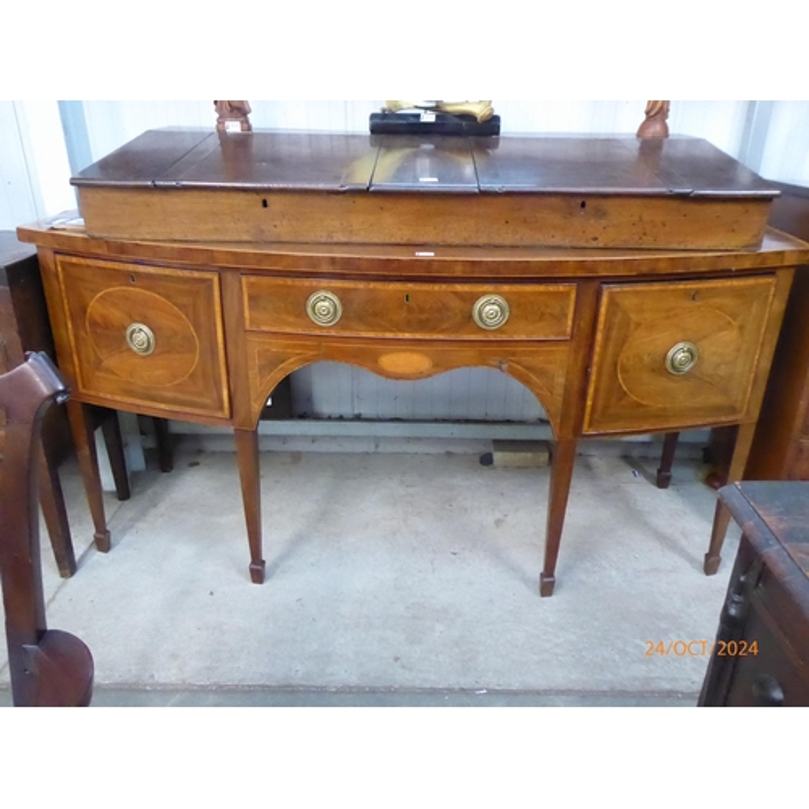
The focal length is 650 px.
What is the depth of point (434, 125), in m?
1.61
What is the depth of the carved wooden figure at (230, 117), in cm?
166.6
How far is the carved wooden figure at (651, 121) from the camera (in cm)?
164.0
